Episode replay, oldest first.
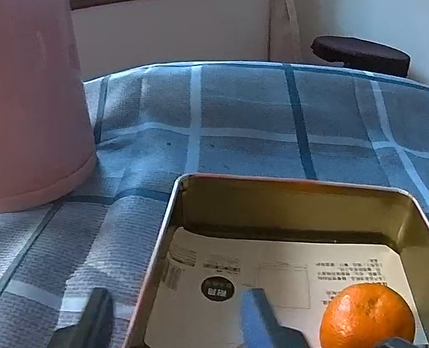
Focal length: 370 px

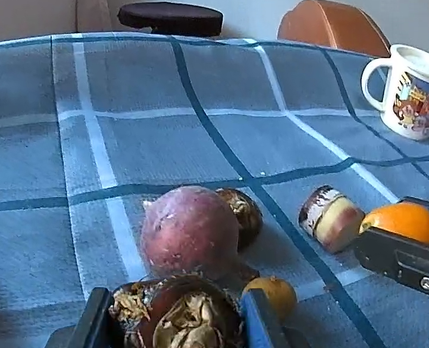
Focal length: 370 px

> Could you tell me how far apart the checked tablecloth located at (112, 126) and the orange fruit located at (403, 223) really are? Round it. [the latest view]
A string stretched from the checked tablecloth located at (112, 126) to the orange fruit located at (403, 223) would measure 23 cm.
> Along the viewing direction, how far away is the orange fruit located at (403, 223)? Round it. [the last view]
Seen from the camera, the orange fruit located at (403, 223) lies at a depth of 14 cm.
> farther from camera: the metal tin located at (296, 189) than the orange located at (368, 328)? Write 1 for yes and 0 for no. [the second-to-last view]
1
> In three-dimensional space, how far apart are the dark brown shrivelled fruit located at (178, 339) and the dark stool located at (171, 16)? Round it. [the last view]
A straight line from the dark brown shrivelled fruit located at (178, 339) to the dark stool located at (171, 16) would be 207 cm long.
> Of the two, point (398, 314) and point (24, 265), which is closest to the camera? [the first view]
Of point (24, 265) and point (398, 314), the one nearer the lens is point (398, 314).
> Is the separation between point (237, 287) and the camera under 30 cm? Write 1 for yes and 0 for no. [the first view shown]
1
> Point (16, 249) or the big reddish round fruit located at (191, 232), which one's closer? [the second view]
From the camera's viewpoint, the closer of the big reddish round fruit located at (191, 232) and point (16, 249) is the big reddish round fruit located at (191, 232).
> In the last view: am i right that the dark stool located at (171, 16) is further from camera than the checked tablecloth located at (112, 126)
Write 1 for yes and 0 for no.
1
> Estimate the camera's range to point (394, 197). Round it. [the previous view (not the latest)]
Relative to the camera, point (394, 197) sits at a depth of 21 cm.
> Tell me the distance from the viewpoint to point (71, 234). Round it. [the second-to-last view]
The camera's distance to point (71, 234) comes out to 23 cm.
